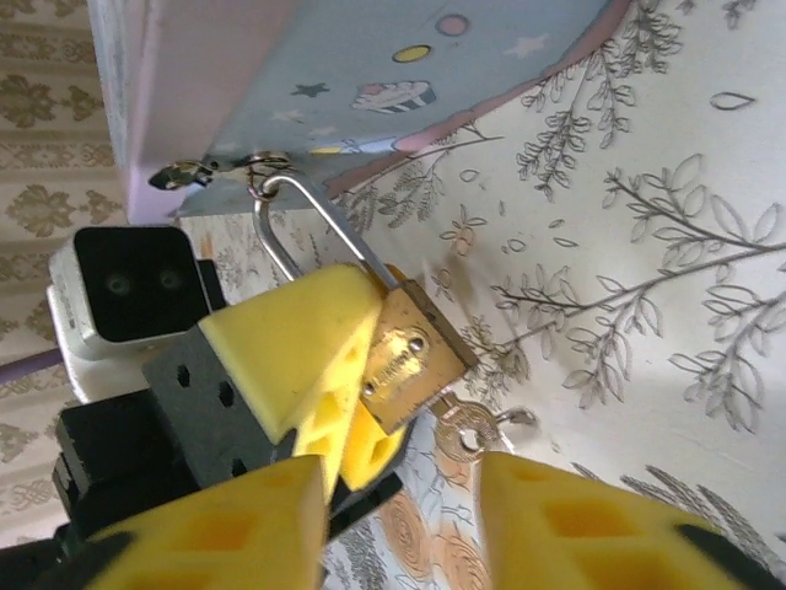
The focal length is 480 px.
To aim the arm at the padlock seen at (419,353), jog it 0.4 centimetres to the right and 1.5 centimetres up.
Ignoring sideways offset, the padlock seen at (419,353) is ahead of the fingertips along the gripper's pointing direction by 2.2 centimetres.
